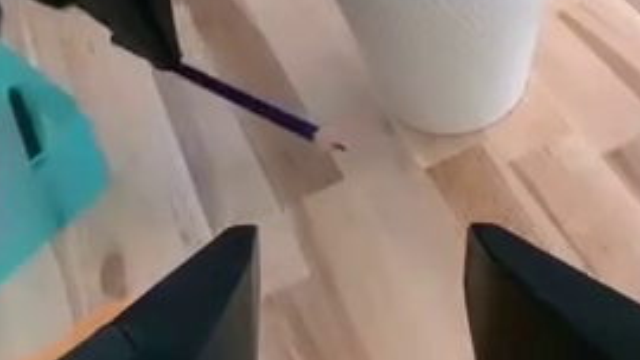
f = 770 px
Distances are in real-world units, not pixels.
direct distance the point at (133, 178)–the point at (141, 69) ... 4.1 inches
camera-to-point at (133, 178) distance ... 20.3 inches
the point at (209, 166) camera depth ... 19.9 inches
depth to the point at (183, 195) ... 19.6 inches
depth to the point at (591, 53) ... 19.4 inches
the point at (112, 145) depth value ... 21.1 inches
